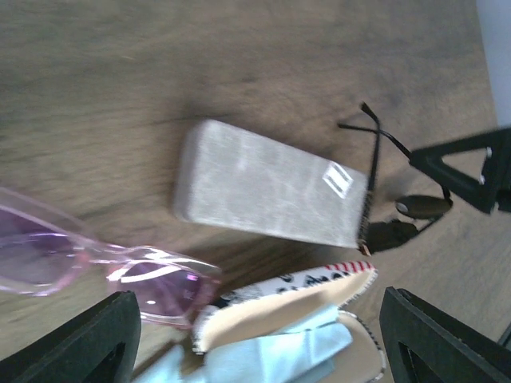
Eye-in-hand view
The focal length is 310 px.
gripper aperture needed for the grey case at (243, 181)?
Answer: About 6cm.
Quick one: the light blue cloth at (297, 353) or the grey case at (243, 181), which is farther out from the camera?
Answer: The light blue cloth.
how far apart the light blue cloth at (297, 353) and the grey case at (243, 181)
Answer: About 14cm.
